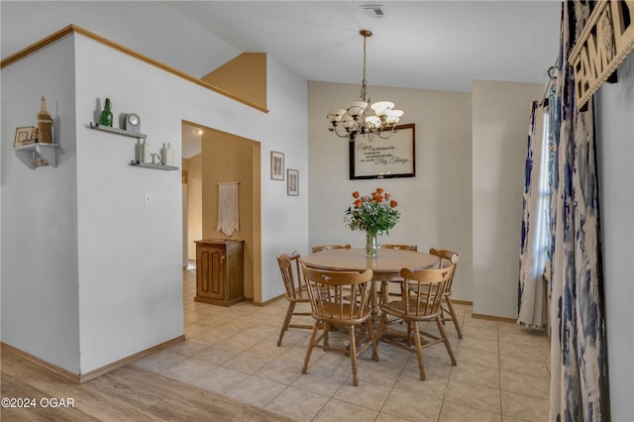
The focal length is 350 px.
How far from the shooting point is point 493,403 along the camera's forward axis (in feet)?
7.32

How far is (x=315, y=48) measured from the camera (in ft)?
12.9

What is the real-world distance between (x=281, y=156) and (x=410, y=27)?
2.42 metres

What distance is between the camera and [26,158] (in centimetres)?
280

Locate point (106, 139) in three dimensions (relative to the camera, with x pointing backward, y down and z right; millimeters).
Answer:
(-2662, -549, -1609)

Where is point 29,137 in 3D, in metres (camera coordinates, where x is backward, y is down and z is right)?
(-2.70, -0.57, -2.23)

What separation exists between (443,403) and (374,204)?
1681 mm

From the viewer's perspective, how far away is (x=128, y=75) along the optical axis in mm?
2816

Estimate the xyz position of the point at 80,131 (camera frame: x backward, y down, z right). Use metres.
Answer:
(-2.50, -0.57, -1.70)

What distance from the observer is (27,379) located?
2545mm

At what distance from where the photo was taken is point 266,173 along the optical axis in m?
4.53

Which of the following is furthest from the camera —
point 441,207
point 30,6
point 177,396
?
point 441,207

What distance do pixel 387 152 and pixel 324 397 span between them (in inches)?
136

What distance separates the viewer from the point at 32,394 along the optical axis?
2350mm

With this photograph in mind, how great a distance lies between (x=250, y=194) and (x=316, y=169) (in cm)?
120

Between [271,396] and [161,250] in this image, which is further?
[161,250]

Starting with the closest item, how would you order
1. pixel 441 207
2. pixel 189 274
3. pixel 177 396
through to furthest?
pixel 177 396 < pixel 441 207 < pixel 189 274

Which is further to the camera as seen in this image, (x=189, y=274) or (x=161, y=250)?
(x=189, y=274)

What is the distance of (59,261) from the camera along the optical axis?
8.62 ft

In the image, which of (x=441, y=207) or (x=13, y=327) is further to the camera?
(x=441, y=207)

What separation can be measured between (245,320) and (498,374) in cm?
255

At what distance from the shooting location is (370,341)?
10.1ft

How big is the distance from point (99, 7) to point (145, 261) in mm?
2388
